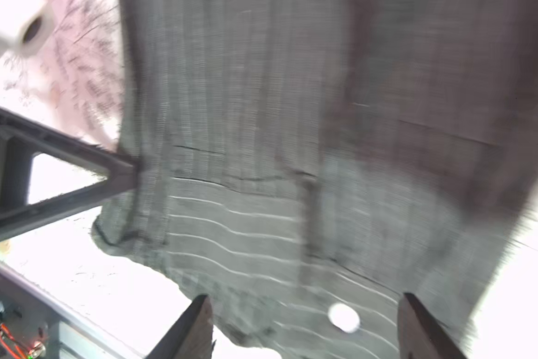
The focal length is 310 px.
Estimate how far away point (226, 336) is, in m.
0.206
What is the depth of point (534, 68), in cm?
13.0
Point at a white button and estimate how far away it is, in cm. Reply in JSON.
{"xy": [342, 317], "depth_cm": 17.1}
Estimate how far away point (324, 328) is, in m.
0.175
